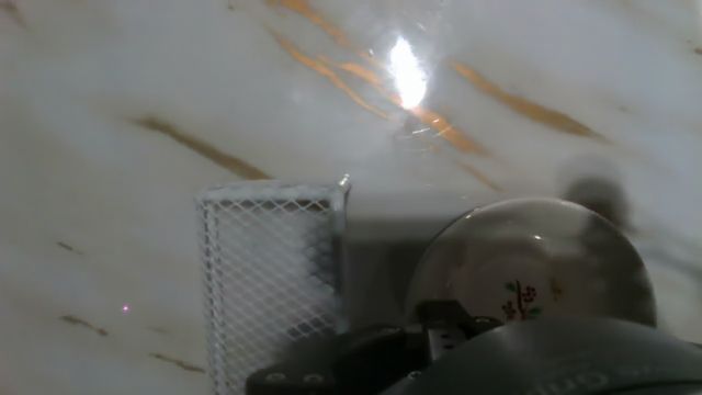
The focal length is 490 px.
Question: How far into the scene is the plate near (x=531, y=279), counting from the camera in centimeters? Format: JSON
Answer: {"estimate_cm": 20.9}

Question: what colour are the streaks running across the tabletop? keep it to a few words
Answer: golden brown

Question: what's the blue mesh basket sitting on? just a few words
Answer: the mesh basket is white, on a marbled surface

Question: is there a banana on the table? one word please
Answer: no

